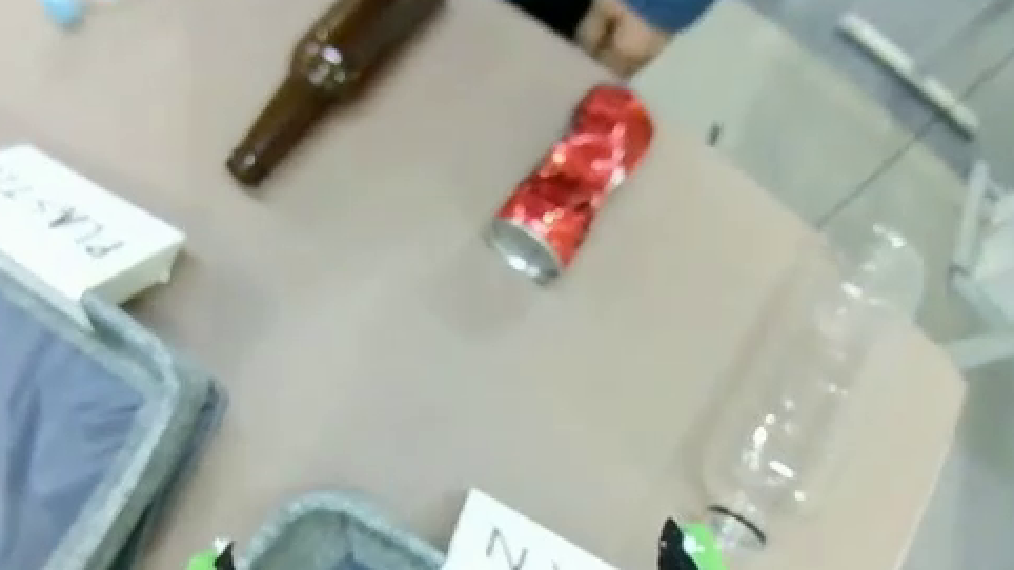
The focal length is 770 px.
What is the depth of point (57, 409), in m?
0.411
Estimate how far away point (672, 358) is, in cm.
46.7
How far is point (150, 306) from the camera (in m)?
0.435
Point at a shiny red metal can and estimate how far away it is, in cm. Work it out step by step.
Pixel: (537, 232)
Edges: (542, 159), (603, 201)
Size in pixels = sqrt((603 - 542)**2 + (201 - 159)**2) = 74 px
True size ~ 4.3 cm
Distance from the camera = focal length * true size / size in pixels = 770 * 4.3 / 74 = 44.7 cm
